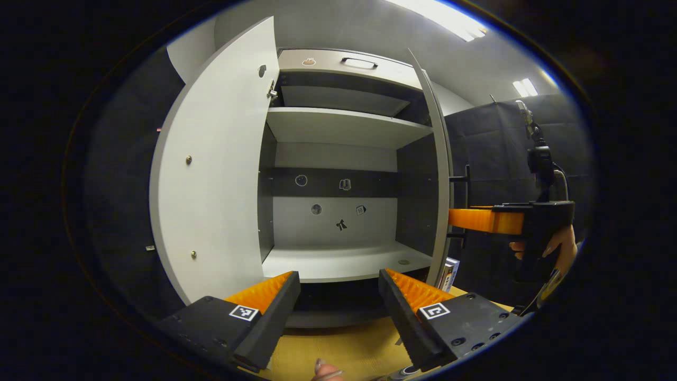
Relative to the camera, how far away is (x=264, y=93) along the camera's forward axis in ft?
0.954

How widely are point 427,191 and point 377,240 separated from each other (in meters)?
0.311

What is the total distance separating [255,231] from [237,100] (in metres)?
0.280

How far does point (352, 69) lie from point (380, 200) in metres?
0.548

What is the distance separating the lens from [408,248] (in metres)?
0.558

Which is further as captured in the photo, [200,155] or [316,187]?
[316,187]

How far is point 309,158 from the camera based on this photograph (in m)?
0.615

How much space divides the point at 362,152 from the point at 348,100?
0.802 ft

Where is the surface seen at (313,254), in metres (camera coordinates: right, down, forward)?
(-0.077, 0.224, 0.517)

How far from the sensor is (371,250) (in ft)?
1.839

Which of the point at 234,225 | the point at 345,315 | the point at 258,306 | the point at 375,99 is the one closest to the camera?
the point at 258,306

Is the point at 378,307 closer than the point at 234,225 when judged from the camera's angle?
No

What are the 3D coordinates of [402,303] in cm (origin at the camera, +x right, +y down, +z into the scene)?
(4.2, 8.1, 8.2)

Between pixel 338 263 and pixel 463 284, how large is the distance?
59.3 cm

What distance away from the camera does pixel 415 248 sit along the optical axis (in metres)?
0.527

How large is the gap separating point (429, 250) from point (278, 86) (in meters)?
0.764

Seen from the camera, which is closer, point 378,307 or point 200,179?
point 200,179

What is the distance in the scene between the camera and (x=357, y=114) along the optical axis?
1.289ft

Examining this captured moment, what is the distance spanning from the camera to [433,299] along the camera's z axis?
0.078m

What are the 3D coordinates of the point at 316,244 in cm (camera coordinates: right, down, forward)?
(-8.1, 21.9, 61.0)

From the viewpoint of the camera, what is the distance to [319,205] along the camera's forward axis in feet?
2.019

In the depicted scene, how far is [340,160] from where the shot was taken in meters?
0.637

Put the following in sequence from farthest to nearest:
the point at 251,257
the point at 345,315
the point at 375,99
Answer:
the point at 375,99 → the point at 345,315 → the point at 251,257
